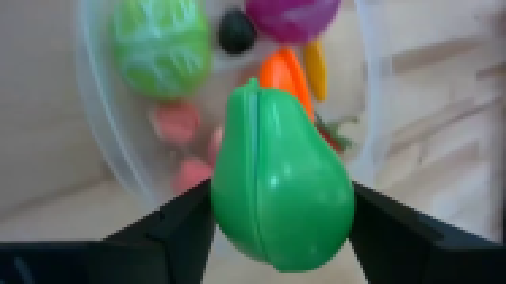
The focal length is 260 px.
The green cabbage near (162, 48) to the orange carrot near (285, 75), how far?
7.7 cm
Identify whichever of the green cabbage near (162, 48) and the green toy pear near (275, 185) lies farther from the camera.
the green cabbage
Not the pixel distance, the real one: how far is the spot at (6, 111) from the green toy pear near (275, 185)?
14.4 cm
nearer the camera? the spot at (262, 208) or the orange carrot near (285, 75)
the spot at (262, 208)
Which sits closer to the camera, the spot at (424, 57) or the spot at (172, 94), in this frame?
the spot at (172, 94)
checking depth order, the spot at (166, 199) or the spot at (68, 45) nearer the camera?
the spot at (68, 45)
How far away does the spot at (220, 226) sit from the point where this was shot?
8.6 cm
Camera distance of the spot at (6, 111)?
12.7 cm
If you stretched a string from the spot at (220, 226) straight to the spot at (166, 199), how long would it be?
9.8 cm
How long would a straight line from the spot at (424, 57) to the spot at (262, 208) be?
28.9 cm
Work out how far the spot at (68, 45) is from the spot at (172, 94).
6.6 cm
